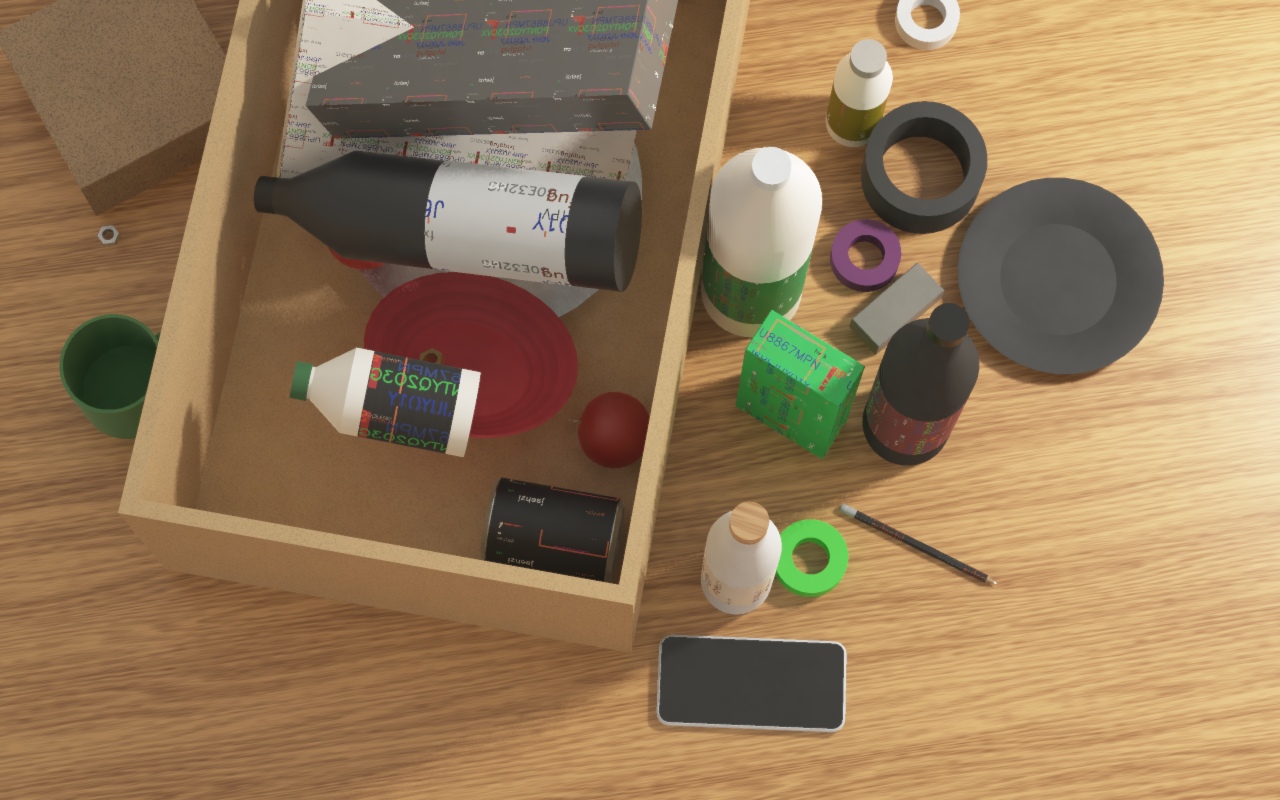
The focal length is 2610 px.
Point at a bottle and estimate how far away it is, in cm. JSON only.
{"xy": [392, 399], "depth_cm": 205.8}
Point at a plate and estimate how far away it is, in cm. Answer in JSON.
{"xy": [1060, 275], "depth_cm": 227.9}
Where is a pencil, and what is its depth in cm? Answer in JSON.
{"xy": [915, 543], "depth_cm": 221.3}
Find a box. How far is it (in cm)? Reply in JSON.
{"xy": [797, 384], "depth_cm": 208.1}
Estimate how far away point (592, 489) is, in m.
2.226
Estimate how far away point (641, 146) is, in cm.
230.7
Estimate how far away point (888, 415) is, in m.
2.123
